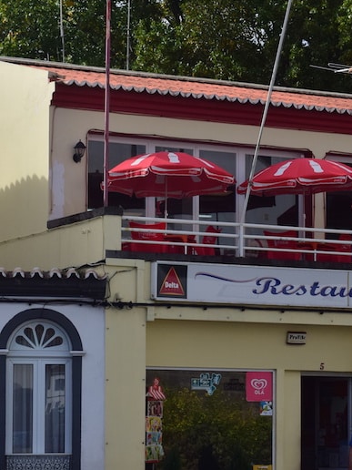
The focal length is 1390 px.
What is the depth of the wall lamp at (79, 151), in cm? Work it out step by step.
Edges: (82, 141), (74, 162)
Real span ~ 33.5 cm
Span in pixels = sqrt((82 - 74)**2 + (162 - 141)**2) = 22 px
Distance from the camera = focal length * real span / span in pixels = 1390 * 33.5 / 22 = 2116.6 cm
